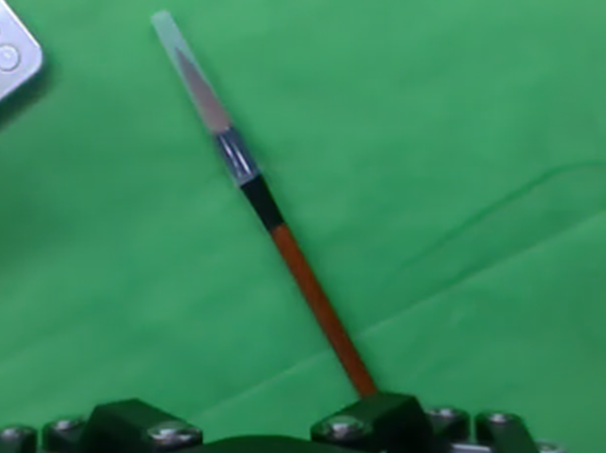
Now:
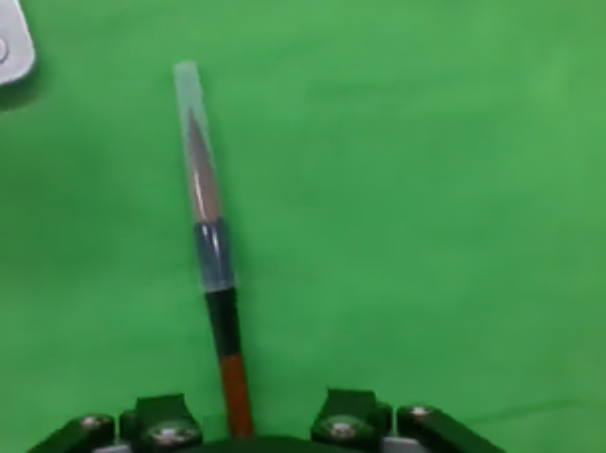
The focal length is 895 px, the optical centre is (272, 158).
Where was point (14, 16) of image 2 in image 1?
[15, 25]
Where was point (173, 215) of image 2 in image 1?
[193, 138]
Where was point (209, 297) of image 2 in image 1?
[243, 187]
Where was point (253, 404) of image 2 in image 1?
[310, 263]
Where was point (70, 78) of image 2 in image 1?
[75, 59]
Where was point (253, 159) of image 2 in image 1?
[241, 71]
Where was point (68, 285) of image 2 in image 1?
[133, 221]
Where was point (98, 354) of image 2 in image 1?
[175, 267]
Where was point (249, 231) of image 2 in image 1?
[258, 129]
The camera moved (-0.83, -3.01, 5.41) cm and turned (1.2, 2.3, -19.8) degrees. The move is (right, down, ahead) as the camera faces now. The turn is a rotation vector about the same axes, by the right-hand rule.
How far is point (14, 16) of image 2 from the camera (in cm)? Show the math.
Same point in image 1: (15, 25)
Lens distortion: small
Without the rotation = (15, 25) rotated by (-1.2, -2.3, 19.8) degrees = (35, -43)
Parallax in y = -43 - 16 = -59 px
Pixels from centre = -43 - 158 = -201 px
Depth = (focal length * move down - pixels from centre * move ahead) / parallax = (895 * (-3.01) - (-201) * 5.41) / (-59) = (-2693.95 - (-1087.41)) / (-59) = -1606.54 / (-59) = 27.2 cm
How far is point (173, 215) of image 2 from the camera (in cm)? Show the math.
Same point in image 1: (193, 138)
Lens distortion: small
Without the rotation = (193, 138) rotated by (-1.2, -2.3, 19.8) degrees = (166, 125)
Parallax in y = 125 - 215 = -90 px
Pixels from centre = 125 - 158 = -33 px
Depth = (focal length * move down - pixels from centre * move ahead) / parallax = (895 * (-3.01) - (-33) * 5.41) / (-90) = (-2693.95 - (-178.53)) / (-90) = -2515.42 / (-90) = 27.9 cm
